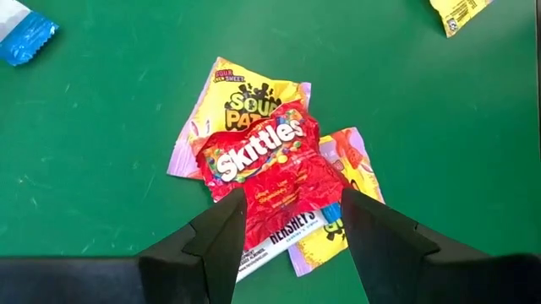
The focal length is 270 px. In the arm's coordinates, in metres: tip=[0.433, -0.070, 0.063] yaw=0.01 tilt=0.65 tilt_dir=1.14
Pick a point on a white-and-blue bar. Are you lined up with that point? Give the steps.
White-and-blue bar: pixel (283, 236)
Spot straight below the gripper: (265, 206)
Gap right in the image ~ 0.015 m
Gap up in the image ~ -0.017 m
Image right, in the arm's axes = (cos(yaw), sin(yaw)) = (cos(0.01), sin(0.01)) = (1.000, 0.010)
Image up, in the arm's axes = (-sin(yaw), cos(yaw)) = (-0.010, 1.000)
Move = gap right * image right + gap up * image up = 0.015 * (1.000, 0.010) + (-0.017) * (-0.010, 1.000) = (0.015, -0.017) m
Target = tip + move = (0.433, -0.070) + (0.015, -0.017) = (0.448, -0.087) m
Length of the move = sqrt(0.015**2 + (-0.017)**2) = 0.023 m
Lined up (within 0.02 m)? 0.023 >= 0.02, so no
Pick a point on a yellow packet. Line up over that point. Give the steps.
Yellow packet: pixel (241, 97)
Spot straight below the gripper: (265, 206)
Gap right in the image ~ -0.013 m
Gap up in the image ~ 0.067 m
Image right, in the arm's axes = (cos(yaw), sin(yaw)) = (cos(0.01), sin(0.01)) = (1.000, 0.010)
Image up, in the arm's axes = (-sin(yaw), cos(yaw)) = (-0.010, 1.000)
Move = gap right * image right + gap up * image up = -0.013 * (1.000, 0.010) + 0.067 * (-0.010, 1.000) = (-0.014, 0.067) m
Target = tip + move = (0.433, -0.070) + (-0.014, 0.067) = (0.419, -0.003) m
Length of the move = sqrt((-0.014)**2 + 0.067**2) = 0.068 m
Lined up before moving (within 0.02 m)? 0.068 >= 0.02, so no
